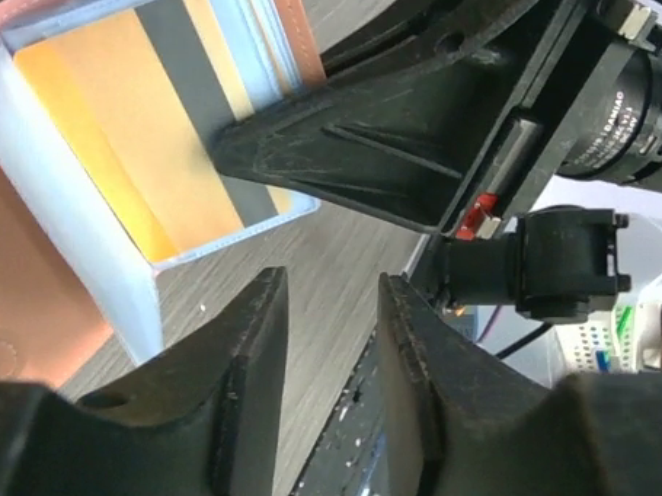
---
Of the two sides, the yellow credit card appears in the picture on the left.
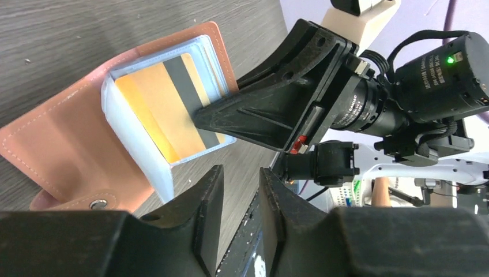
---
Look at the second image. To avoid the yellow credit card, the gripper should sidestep right.
